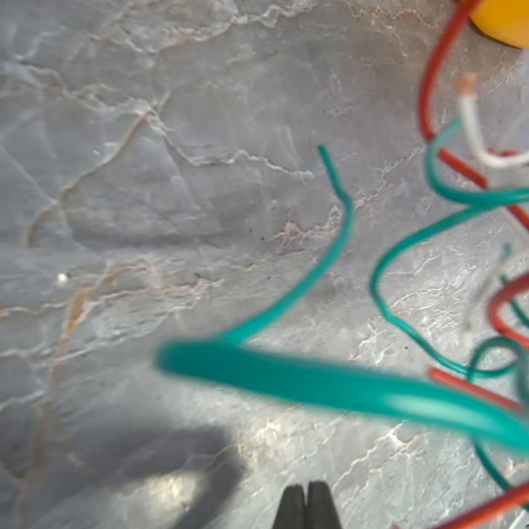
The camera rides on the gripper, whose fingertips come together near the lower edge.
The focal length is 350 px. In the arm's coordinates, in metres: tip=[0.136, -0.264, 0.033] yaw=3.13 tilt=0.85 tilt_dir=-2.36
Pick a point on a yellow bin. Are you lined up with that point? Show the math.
Yellow bin: at (524, 21)
Where the gripper would land if it went straight down: (253, 485)
Gap right in the image ~ 0.157 m
Gap up in the image ~ 0.213 m
Image right, in the arm's axes = (cos(yaw), sin(yaw)) = (cos(3.13), sin(3.13)) = (-1.000, 0.012)
Image up, in the arm's axes = (-sin(yaw), cos(yaw)) = (-0.012, -1.000)
Move = gap right * image right + gap up * image up = 0.157 * (-1.000, 0.012) + 0.213 * (-0.012, -1.000) = (-0.160, -0.211) m
Target = tip + move = (0.136, -0.264) + (-0.160, -0.211) = (-0.024, -0.475) m
Length of the move = sqrt((-0.160)**2 + (-0.211)**2) = 0.265 m
Lined up (within 0.02 m)? 0.265 >= 0.02, so no
